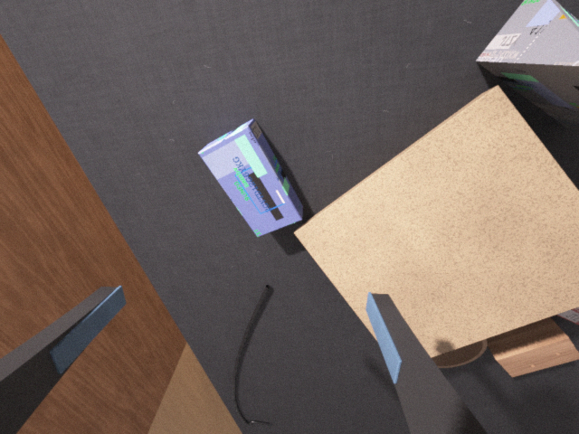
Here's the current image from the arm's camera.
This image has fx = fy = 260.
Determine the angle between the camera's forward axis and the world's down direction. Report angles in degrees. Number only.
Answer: 33
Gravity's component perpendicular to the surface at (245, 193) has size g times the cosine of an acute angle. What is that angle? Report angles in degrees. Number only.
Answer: 0
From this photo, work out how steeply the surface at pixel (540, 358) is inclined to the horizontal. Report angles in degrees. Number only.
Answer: 0
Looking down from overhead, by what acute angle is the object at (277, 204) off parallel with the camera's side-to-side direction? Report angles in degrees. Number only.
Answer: 63
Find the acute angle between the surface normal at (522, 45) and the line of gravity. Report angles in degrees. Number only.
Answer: 90
